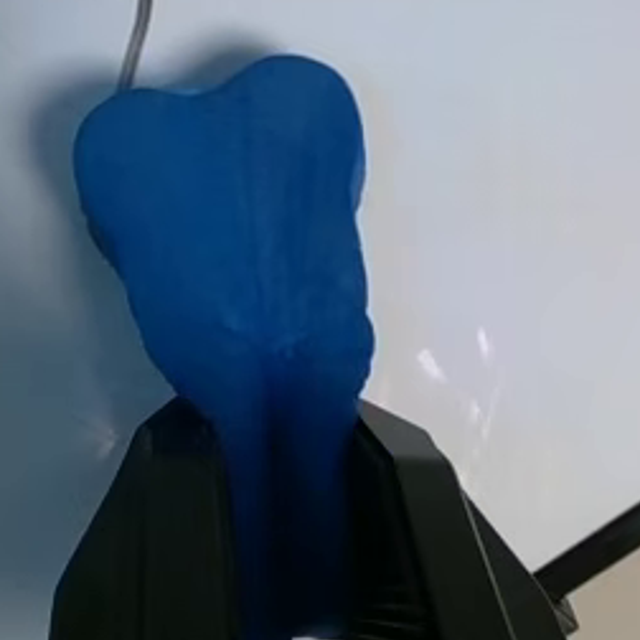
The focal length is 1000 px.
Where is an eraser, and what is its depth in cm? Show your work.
Location: (227, 280)
Edge pixels: (203, 90), (333, 625)
Size in the image = √((333 − 203)² + (625 − 90)²) = 551 px
Real size ≈ 7.0 cm
Distance = focal length × real size / size in the image = 1000 × 7.0 / 551 = 12.7 cm
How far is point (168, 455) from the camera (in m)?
0.11
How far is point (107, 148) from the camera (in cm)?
12.6
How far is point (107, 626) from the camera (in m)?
0.09
